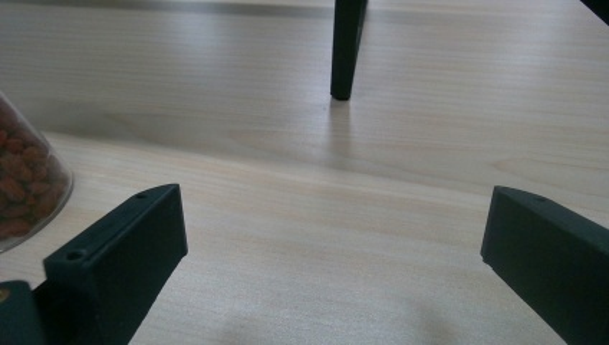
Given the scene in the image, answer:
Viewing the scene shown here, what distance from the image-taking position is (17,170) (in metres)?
0.177

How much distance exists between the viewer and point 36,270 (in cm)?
17.8

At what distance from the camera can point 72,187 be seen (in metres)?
0.217

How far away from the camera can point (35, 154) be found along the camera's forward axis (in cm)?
18.6

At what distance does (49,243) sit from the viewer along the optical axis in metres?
0.191

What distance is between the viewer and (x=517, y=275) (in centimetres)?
8.2

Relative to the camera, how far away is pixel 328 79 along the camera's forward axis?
1.001 ft
